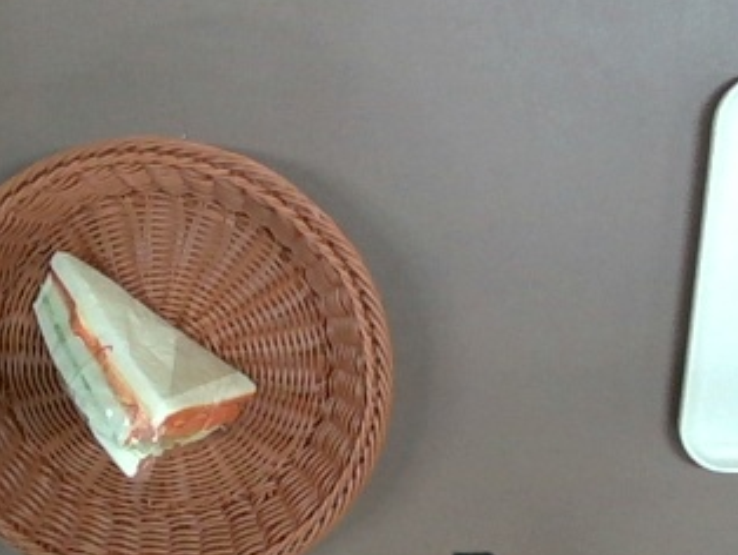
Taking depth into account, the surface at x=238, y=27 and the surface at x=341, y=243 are 153 millimeters apart.
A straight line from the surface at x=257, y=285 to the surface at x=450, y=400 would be 153 millimeters long.
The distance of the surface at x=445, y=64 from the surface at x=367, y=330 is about 174 millimeters.
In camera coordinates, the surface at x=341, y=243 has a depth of 542 millimeters.
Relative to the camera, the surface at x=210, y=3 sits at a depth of 561 millimeters.
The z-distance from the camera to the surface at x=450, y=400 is 623 millimeters.
